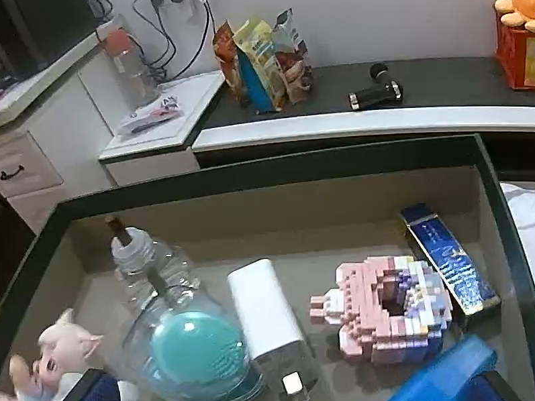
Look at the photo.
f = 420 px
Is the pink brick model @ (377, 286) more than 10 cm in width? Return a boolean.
False
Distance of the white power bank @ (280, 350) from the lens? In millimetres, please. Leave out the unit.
164
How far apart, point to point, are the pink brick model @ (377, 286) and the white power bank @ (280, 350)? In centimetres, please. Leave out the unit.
5.4
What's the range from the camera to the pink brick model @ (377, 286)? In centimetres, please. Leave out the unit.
18.6
